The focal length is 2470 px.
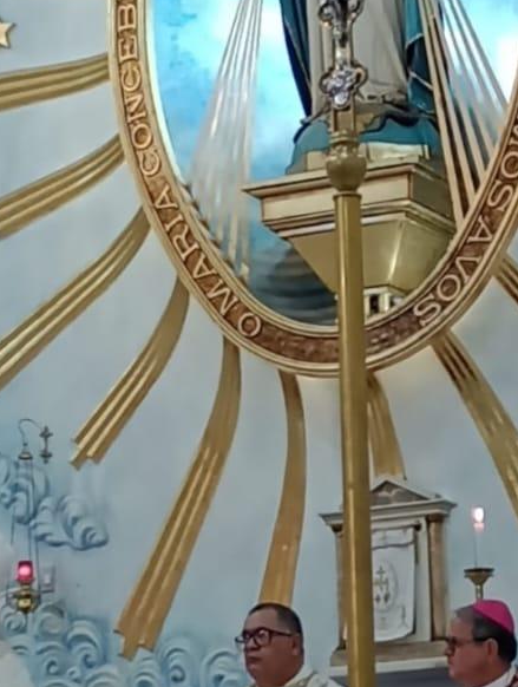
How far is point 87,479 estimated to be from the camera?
9.09m

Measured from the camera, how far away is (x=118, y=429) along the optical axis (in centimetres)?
907

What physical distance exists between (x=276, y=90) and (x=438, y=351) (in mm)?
1221

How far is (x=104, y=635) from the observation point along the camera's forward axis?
8943mm

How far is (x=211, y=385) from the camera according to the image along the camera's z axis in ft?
29.3

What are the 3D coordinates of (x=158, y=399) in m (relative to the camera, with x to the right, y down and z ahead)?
(-0.36, 0.20, 9.01)

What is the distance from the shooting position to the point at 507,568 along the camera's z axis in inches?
322

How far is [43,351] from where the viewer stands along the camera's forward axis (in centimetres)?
928

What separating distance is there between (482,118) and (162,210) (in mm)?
1294

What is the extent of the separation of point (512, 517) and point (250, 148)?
173 cm

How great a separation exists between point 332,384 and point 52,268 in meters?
1.29

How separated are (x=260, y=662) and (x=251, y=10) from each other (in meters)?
2.61

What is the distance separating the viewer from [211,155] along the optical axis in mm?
9010

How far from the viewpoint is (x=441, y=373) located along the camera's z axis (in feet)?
27.7

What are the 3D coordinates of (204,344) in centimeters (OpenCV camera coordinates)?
(-20, 0, 897)

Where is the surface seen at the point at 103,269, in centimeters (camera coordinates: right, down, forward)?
(-58, -27, 922)

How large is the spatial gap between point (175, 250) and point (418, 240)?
0.99m

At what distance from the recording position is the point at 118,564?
8.97 metres
